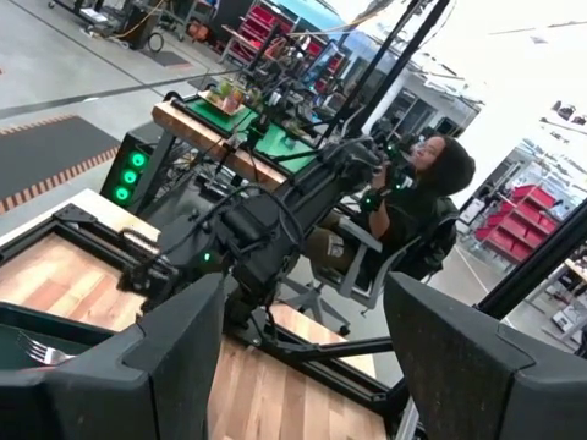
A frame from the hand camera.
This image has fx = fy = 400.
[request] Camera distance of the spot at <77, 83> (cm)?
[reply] 355.6 centimetres.
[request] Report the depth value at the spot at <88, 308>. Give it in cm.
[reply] 59.9 centimetres.
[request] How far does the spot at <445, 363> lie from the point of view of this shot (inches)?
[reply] 3.1 inches.
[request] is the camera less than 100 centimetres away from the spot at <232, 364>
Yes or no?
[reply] Yes.
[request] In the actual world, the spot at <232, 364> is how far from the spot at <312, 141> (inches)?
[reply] 86.1 inches.
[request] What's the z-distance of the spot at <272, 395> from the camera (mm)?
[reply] 676 millimetres.
